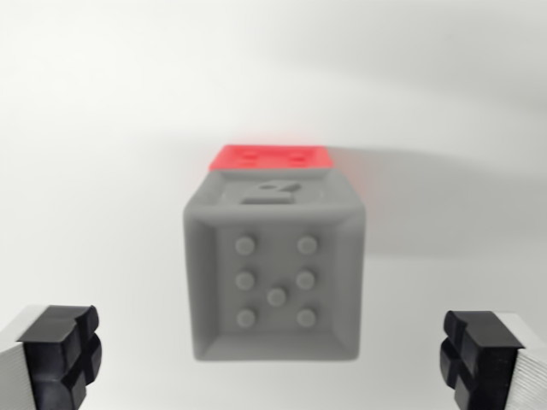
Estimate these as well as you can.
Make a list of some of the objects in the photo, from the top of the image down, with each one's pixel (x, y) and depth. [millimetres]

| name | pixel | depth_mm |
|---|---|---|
| red toy block | [232, 156] | 204 |
| gray toy block | [274, 257] | 135 |

